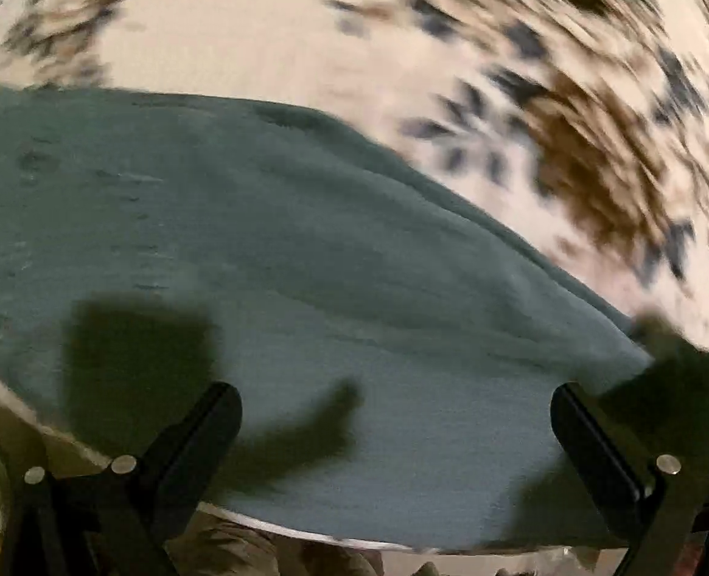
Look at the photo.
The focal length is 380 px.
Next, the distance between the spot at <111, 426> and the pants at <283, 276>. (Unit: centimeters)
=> ~14.7 cm
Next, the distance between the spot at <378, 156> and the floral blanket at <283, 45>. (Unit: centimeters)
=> ~9.8 cm
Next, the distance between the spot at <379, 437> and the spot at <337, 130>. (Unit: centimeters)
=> ~17.7 cm
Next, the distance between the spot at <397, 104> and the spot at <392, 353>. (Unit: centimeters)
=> ~14.6 cm
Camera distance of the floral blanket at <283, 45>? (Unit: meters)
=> ~0.196 m
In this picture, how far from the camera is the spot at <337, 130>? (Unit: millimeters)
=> ~198 mm
